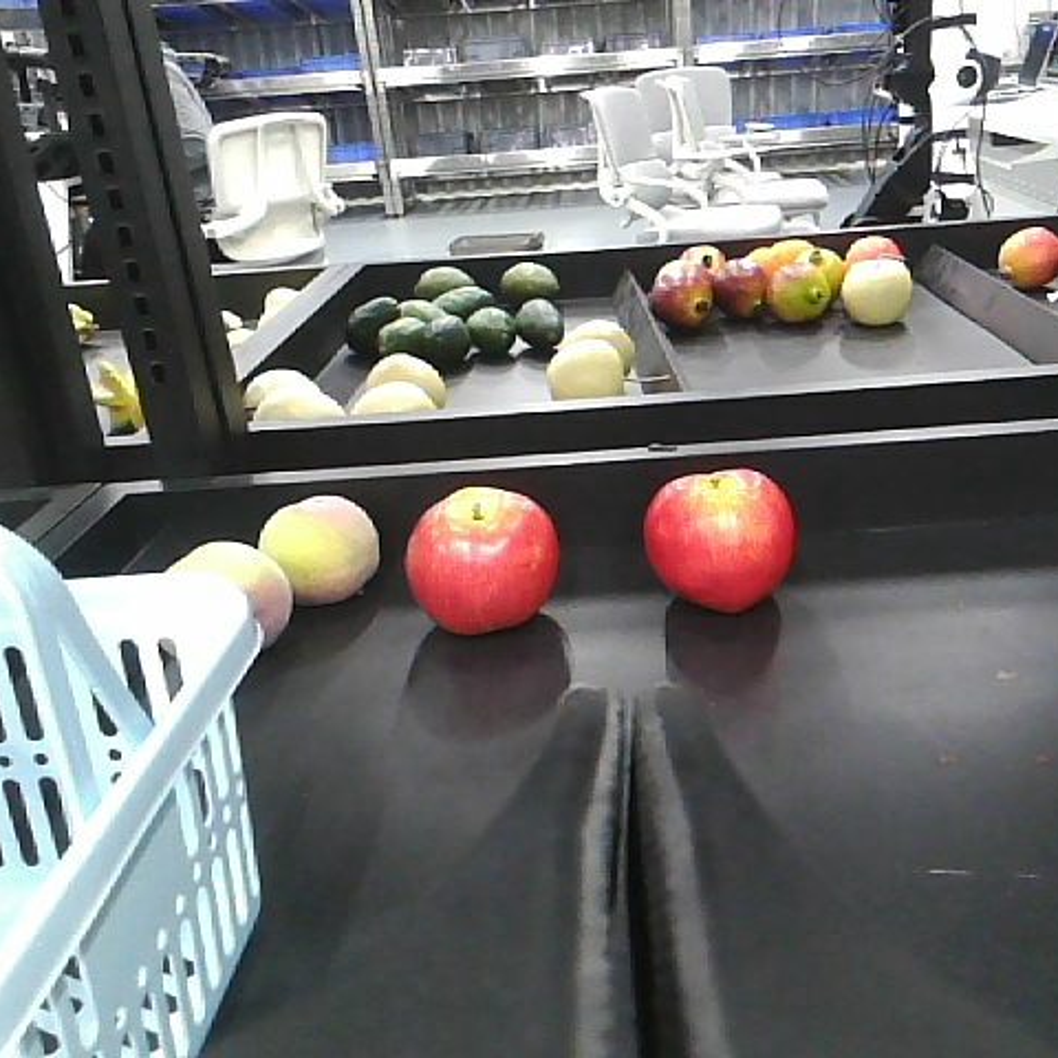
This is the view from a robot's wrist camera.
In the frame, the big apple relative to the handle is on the right.
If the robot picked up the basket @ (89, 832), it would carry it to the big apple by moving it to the right in the frame.
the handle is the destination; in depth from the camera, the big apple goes closer
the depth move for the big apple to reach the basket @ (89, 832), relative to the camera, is closer
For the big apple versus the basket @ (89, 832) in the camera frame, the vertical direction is up.
